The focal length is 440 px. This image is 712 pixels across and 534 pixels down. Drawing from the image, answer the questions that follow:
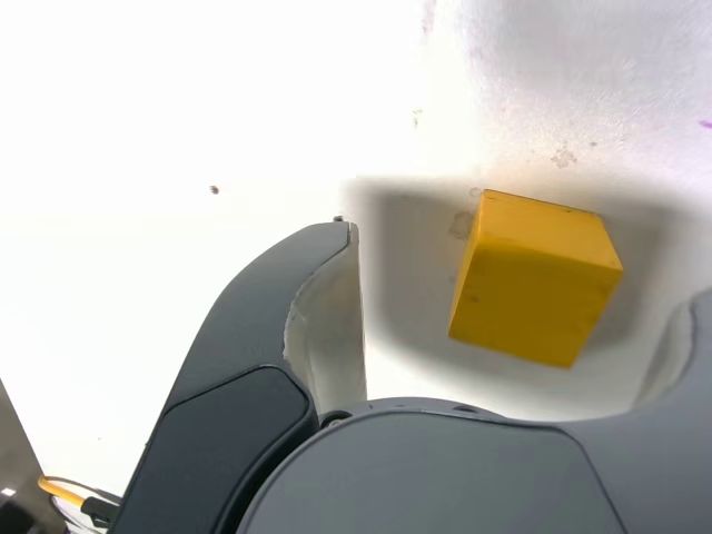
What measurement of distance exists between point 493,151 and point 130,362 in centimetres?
25.8

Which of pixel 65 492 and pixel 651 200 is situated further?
pixel 65 492

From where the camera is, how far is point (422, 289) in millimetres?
191

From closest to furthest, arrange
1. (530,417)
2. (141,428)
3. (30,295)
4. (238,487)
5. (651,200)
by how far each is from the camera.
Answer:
(238,487), (651,200), (530,417), (30,295), (141,428)

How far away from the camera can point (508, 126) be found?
0.15 meters

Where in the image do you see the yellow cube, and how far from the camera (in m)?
[534, 278], 0.123 m

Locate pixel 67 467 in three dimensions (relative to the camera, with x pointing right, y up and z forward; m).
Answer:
(-0.266, -0.187, 0.401)

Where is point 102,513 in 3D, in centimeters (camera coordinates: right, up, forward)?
(-22.4, -22.0, 38.5)

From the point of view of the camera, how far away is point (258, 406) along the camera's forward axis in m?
0.07

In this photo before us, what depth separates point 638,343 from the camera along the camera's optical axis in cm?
17.3

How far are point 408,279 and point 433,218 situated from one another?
31mm

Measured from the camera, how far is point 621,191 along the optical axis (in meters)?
0.15

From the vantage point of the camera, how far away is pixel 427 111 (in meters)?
0.15

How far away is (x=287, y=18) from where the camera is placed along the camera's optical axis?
151mm

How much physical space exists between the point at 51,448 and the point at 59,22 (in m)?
0.37

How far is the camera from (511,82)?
14.1cm

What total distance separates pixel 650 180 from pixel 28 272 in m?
0.33
